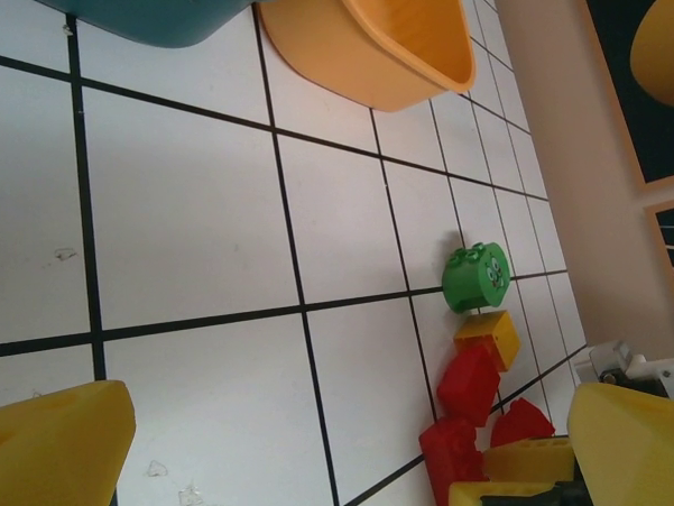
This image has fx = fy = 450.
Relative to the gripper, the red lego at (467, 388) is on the right.
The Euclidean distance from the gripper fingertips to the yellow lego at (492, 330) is 25.1 centimeters.
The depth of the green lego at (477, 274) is 32.4 centimeters.
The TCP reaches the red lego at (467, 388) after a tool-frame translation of 7.8 centimeters right, 14.2 centimeters down and 14.9 centimeters forward.
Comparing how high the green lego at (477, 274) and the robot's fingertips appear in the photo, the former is higher.
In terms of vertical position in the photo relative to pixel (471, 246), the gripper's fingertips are further down.
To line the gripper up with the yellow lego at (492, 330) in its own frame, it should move 10.4 centimeters right and 12.6 centimeters down.
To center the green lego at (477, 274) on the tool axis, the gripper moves 9.4 centimeters right and 9.2 centimeters down.
